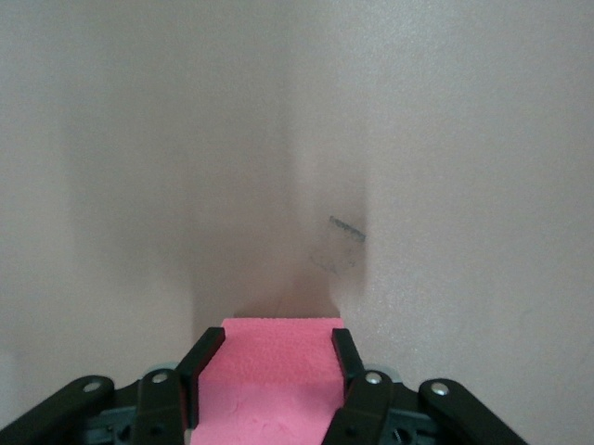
distance camera to the spot at pixel (409, 205):
17.2 cm
the spot at pixel (480, 397) distance from the spot at pixel (161, 375):
15.8 cm
the spot at pixel (177, 328) or the spot at pixel (161, 375) farther away:
The spot at pixel (177, 328)
camera range to the spot at pixel (532, 109):
16.4 cm
range to the spot at pixel (480, 397):
18.3 cm
range to the spot at pixel (253, 276):
18.0 cm
the spot at pixel (330, 255) z distance from camera:
17.7 cm
